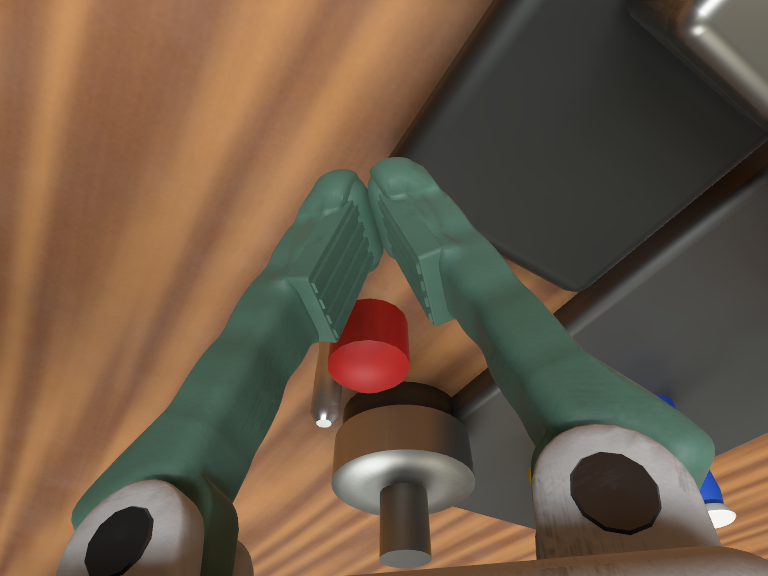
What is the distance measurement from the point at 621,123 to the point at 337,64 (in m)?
0.127

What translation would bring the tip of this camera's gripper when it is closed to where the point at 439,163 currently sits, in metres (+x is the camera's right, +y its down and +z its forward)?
(0.027, -0.033, 0.078)

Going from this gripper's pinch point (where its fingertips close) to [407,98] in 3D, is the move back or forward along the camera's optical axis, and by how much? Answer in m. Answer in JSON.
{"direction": "forward", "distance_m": 0.088}

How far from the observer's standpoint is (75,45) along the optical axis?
0.676 ft

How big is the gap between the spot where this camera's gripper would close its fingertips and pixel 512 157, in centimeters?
10.3

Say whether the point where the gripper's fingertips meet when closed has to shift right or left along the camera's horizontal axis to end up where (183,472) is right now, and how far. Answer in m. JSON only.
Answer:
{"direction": "left", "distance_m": 0.030}

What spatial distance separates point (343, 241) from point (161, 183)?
0.183 m

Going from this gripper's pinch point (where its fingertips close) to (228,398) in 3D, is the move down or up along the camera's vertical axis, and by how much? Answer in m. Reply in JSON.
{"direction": "down", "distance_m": 0.043}

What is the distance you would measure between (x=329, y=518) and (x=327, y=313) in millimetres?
514

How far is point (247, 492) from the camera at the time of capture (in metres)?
0.499

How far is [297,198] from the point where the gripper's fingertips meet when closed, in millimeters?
135

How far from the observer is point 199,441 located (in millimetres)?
77

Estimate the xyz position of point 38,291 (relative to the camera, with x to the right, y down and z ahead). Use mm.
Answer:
(-226, 2, 304)

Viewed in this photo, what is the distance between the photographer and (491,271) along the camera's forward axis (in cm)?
8.9

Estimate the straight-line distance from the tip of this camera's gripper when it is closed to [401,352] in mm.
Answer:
44

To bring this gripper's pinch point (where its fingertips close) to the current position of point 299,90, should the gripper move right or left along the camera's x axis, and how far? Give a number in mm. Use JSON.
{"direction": "left", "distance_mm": 38}

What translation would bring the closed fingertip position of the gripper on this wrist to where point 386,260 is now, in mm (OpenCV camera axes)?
(4, 6, 154)

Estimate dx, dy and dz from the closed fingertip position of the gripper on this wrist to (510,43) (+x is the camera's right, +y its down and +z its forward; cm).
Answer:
(5.1, -7.0, 4.5)

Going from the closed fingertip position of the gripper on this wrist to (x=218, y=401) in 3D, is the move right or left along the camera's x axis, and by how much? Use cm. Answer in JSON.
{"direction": "left", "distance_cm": 2.7}

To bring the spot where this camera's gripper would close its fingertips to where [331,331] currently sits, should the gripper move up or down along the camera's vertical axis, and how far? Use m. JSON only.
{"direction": "down", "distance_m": 0.034}
